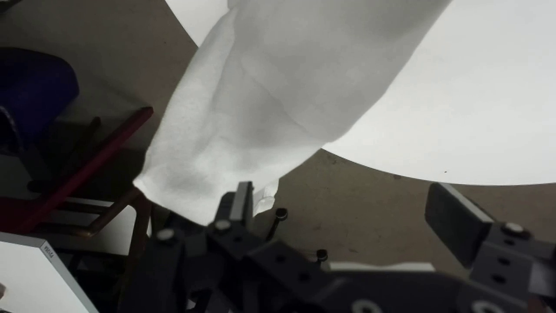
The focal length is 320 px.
<question>Check if the spot at column 314, row 80 is closer to camera than the spot at column 378, row 247.
1) Yes
2) No</question>
<answer>1)</answer>
<question>What's the depth to the spot at column 140, row 35?
1) 28.4 inches
2) 49.9 inches</question>
<answer>2)</answer>
<question>Tell me by how much the spot at column 136, row 172 is farther from the camera than the spot at column 229, row 131.
1) 113.1 inches
2) 196.9 inches
3) 65.0 inches</question>
<answer>3)</answer>
<question>What's the depth of the spot at column 373, row 281 in this frame?
1) 2.0 inches
2) 3.6 inches
3) 12.1 inches
4) 6.6 inches</question>
<answer>2)</answer>
<question>What's the camera depth reading for the spot at column 328, row 139?
1) 6.4 inches
2) 3.0 inches</question>
<answer>1)</answer>
